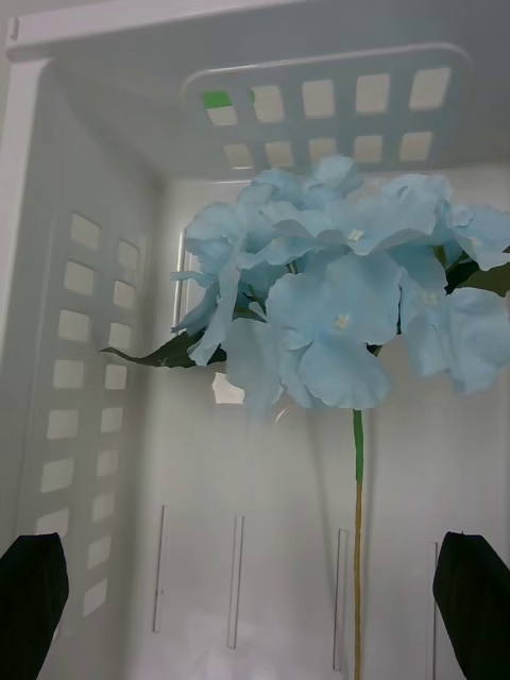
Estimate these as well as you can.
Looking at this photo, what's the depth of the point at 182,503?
~25.7 cm.
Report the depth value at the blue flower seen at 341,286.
~15.2 cm.
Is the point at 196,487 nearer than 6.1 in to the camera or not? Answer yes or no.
No.
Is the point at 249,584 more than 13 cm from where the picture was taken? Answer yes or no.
Yes.
